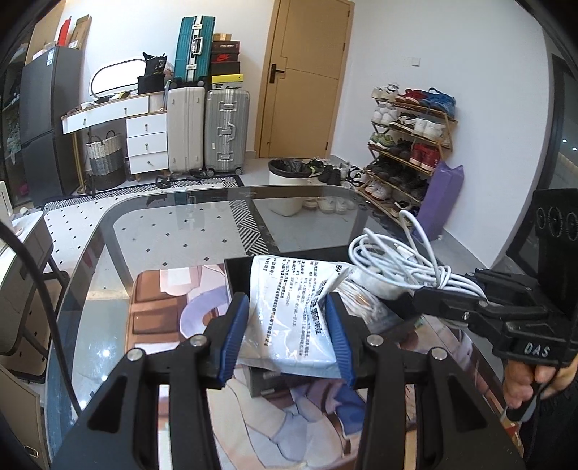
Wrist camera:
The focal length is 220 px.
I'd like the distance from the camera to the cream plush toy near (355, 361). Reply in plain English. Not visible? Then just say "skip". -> skip
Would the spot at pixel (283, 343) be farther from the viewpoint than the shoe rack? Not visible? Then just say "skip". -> No.
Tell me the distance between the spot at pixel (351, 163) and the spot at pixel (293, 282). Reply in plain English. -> About 2427 millimetres, straight-line.
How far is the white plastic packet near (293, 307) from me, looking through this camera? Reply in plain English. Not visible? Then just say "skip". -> Its depth is about 118 millimetres.
